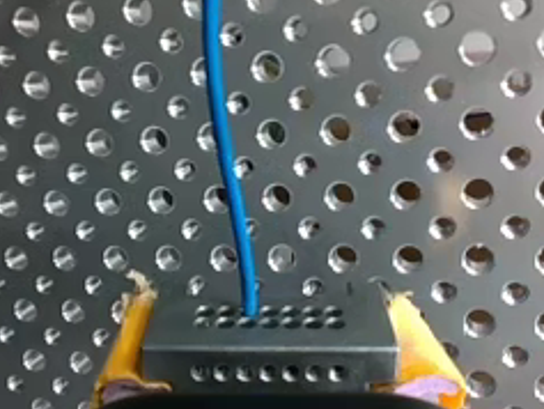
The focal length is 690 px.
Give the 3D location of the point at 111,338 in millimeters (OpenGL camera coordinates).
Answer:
(-58, -49, -247)

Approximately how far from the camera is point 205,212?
226 mm

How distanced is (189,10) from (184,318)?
0.120 metres

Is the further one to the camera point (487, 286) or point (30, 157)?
point (30, 157)

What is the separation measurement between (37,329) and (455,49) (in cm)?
17.5

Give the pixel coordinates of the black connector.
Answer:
(269,345)

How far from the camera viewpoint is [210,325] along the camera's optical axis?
0.398ft

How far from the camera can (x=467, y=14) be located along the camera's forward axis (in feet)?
0.632

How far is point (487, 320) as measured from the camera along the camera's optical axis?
0.698 feet

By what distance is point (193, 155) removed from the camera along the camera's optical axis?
0.222 metres

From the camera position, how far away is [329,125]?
210mm

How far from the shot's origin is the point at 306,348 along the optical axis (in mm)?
114

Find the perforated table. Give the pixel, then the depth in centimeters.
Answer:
(513, 164), 20.0 centimeters

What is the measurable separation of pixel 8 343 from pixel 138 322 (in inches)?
6.06

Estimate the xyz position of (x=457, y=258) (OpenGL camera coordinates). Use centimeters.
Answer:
(5.6, -1.6, -20.8)

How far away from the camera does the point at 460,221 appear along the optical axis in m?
0.206

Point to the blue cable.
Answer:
(219, 106)

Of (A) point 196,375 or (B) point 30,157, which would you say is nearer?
(A) point 196,375

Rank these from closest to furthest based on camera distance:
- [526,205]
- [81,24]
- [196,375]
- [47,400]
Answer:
[196,375]
[526,205]
[81,24]
[47,400]

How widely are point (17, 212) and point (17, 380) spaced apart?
68 millimetres
